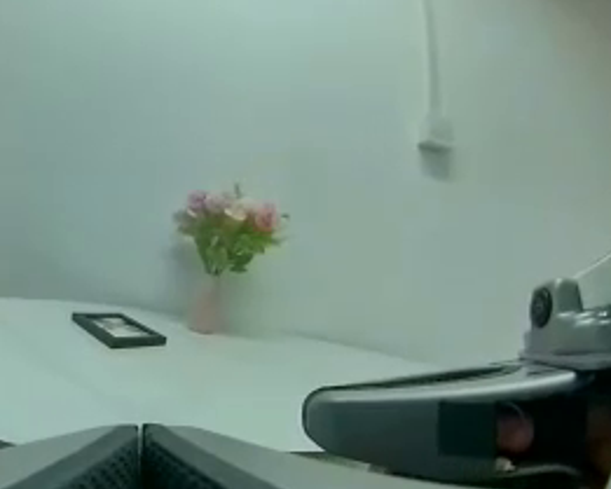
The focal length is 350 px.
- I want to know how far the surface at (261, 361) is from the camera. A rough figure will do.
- 66 cm
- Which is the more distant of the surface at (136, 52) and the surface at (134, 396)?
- the surface at (136, 52)
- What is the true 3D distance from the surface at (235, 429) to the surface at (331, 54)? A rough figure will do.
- 97 cm
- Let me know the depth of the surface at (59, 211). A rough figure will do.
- 73 cm
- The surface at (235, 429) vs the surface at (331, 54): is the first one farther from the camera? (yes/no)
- no
